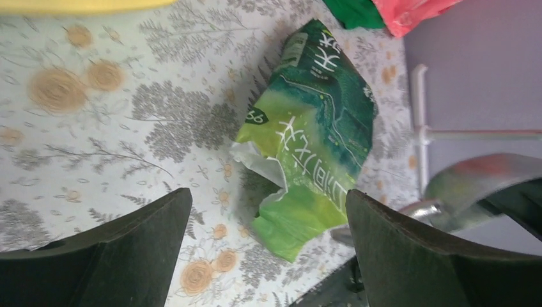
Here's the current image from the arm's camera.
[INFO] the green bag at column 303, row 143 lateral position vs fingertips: 40 millimetres to the right.
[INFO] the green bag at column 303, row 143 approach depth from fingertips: 145 millimetres.
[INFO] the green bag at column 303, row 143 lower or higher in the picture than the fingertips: Higher.
